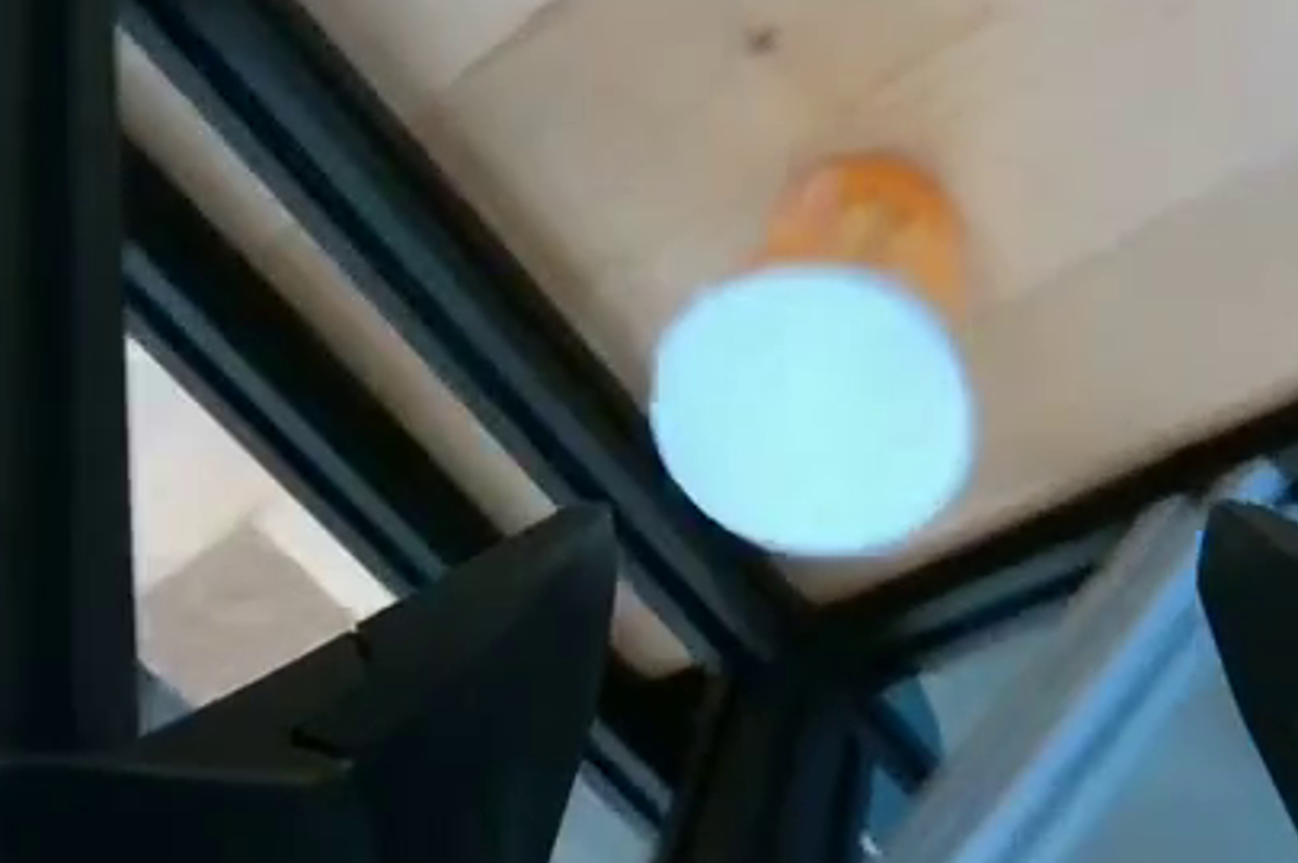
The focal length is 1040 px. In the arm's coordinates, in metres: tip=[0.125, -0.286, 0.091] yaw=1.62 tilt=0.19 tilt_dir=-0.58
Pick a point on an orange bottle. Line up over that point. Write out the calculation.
Orange bottle: at (836, 365)
Where the gripper would land: (900, 401)
Gap right in the picture ≈ -0.009 m
Gap up in the picture ≈ 0.004 m
Picture right, in the arm's axes = (cos(yaw), sin(yaw)) = (cos(1.62), sin(1.62)) = (-0.049, 0.999)
Picture up, in the arm's axes = (-sin(yaw), cos(yaw)) = (-0.999, -0.049)
Move = gap right × picture right + gap up × picture up = -0.009 × (-0.049, 0.999) + 0.004 × (-0.999, -0.049) = (-0.004, -0.009) m
Goal = tip + move = (0.125, -0.286) + (-0.004, -0.009) = (0.121, -0.295) m
Distance to move = √((-0.004)² + (-0.009)²) = 0.010 m
Lined up before the move (within 0.02 m)? 0.010 < 0.02, so yes
